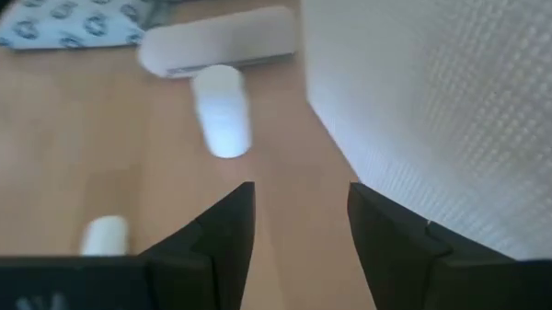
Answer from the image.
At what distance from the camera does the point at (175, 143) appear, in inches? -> In camera coordinates, the point at (175, 143) has a depth of 10.6 in.
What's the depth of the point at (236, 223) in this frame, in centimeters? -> In this image, the depth of the point at (236, 223) is roughly 7.6 cm.
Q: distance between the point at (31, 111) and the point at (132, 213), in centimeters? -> Straight-line distance, the point at (31, 111) to the point at (132, 213): 18.2 cm.
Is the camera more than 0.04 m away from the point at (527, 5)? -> Yes
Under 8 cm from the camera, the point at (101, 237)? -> No
